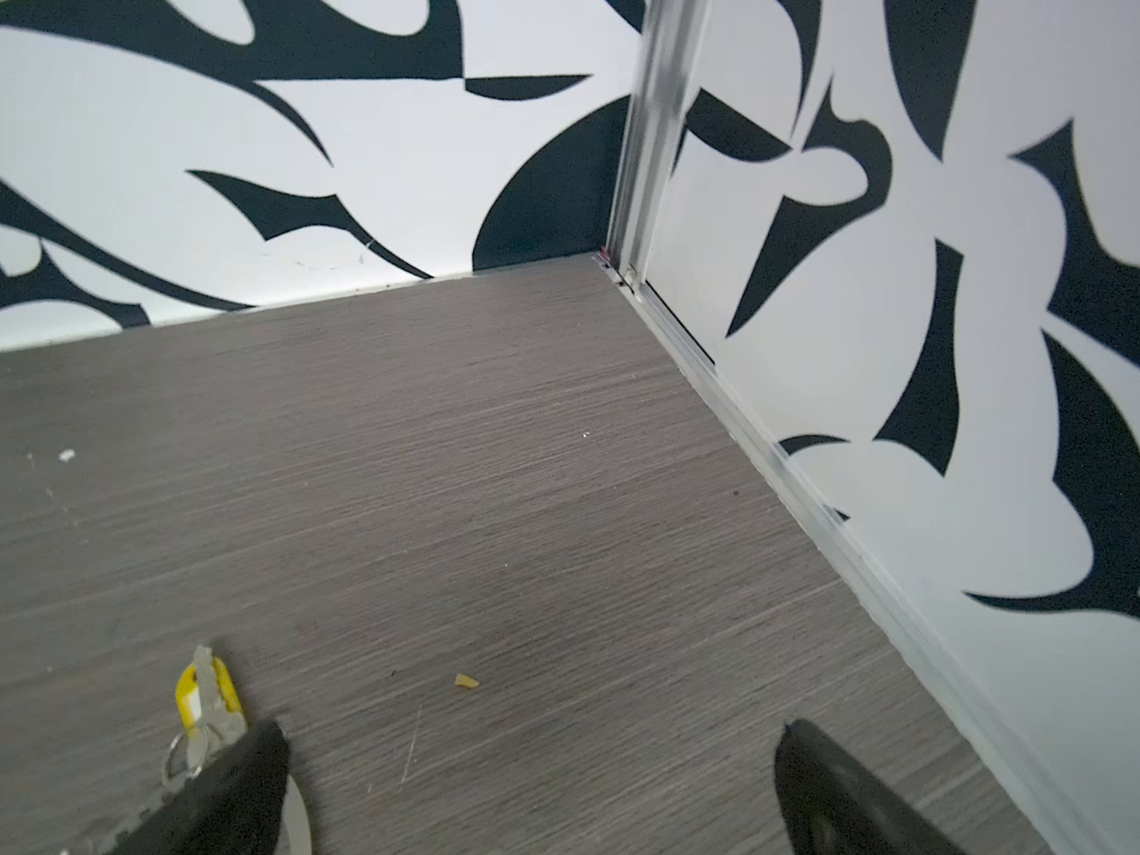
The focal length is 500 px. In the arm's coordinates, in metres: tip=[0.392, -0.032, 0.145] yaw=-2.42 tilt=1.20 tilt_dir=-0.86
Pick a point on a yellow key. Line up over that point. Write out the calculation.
Yellow key: at (203, 697)
Where the gripper would land: (521, 846)
Gap right in the picture ≈ -0.137 m
Gap up in the picture ≈ 0.049 m
Picture right, in the arm's axes = (cos(yaw), sin(yaw)) = (cos(-2.42), sin(-2.42)) = (-0.751, -0.661)
Picture up, in the arm's axes = (-sin(yaw), cos(yaw)) = (0.661, -0.751)
Move = gap right * picture right + gap up * picture up = -0.137 * (-0.751, -0.661) + 0.049 * (0.661, -0.751) = (0.135, 0.054) m
Goal = tip + move = (0.392, -0.032) + (0.135, 0.054) = (0.527, 0.022) m
Length of the move = sqrt(0.135^2 + 0.054^2) = 0.145 m
Already lined up (within 0.02 m)? 0.145 >= 0.02, so no
